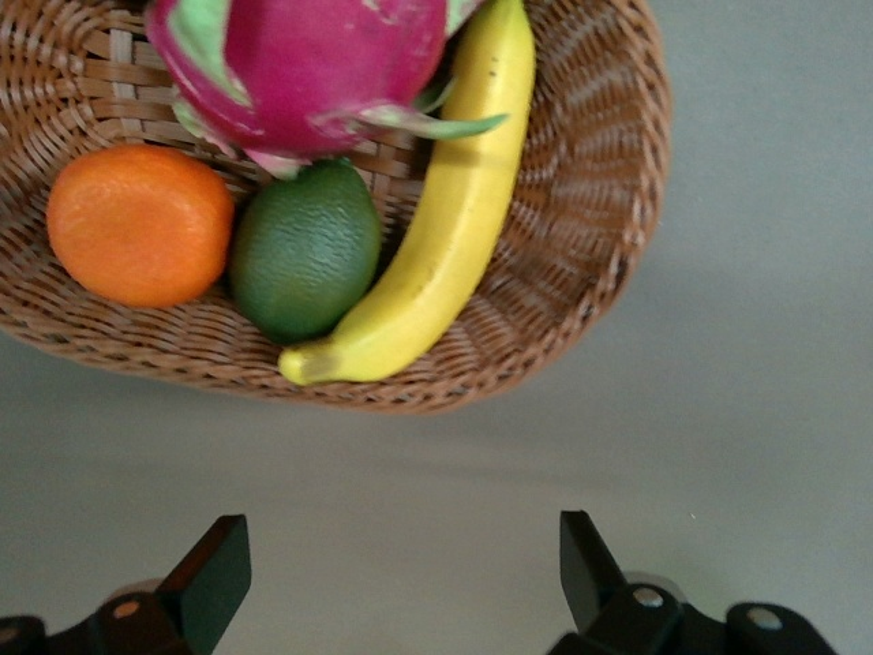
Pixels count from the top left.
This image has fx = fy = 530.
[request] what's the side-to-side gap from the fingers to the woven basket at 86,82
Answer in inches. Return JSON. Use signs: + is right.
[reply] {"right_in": -5.9}
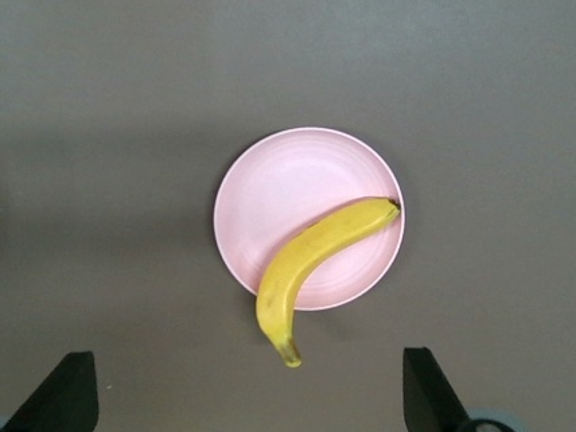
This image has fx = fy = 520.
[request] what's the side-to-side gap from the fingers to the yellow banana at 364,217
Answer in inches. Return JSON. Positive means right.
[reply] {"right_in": 3.7}
